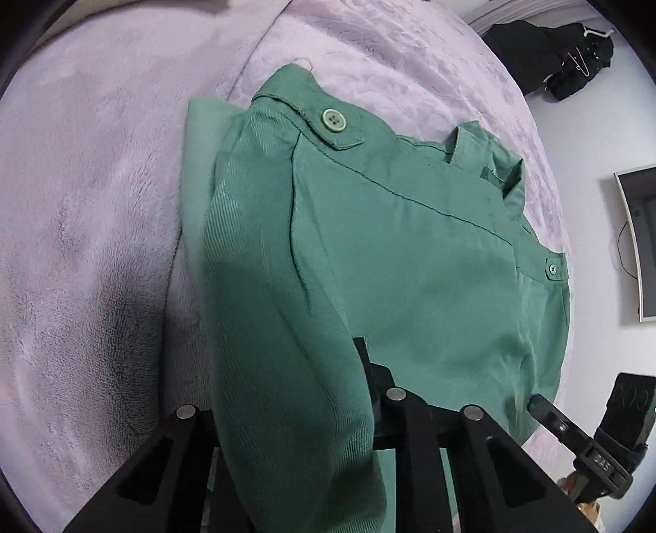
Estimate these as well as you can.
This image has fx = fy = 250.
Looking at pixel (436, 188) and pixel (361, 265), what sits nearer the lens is pixel (361, 265).
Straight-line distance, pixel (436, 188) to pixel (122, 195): 18 centimeters.
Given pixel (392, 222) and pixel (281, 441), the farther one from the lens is pixel (392, 222).
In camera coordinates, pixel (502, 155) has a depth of 21 centimeters.
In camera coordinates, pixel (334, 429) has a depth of 7 centimeters.
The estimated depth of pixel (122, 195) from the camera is 8 centimeters.
